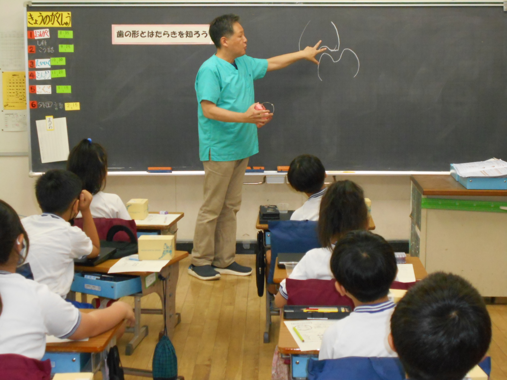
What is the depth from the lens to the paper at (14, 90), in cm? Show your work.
Edges: (13, 71), (15, 109)
True span across the view ≈ 27.9 cm
Span in the image = sqrt((15 - 13)^2 + (109 - 71)^2) = 38 px
Focal length ≈ 970 px
Depth = focal length * true span / span in the image = 970 * 27.9 / 38 = 712.2 cm
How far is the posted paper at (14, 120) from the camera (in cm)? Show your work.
Edges: (2, 120), (26, 120)
True span across the view ≈ 17.6 cm
Span in the image = 26 - 2 = 24 px
Depth = focal length * true span / span in the image = 970 * 17.6 / 24 = 711.3 cm
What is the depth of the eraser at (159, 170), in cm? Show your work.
Edges: (147, 169), (172, 169)
True span across the view ≈ 17.3 cm
Span in the image = 172 - 147 = 25 px
Depth = focal length * true span / span in the image = 970 * 17.3 / 25 = 671.2 cm
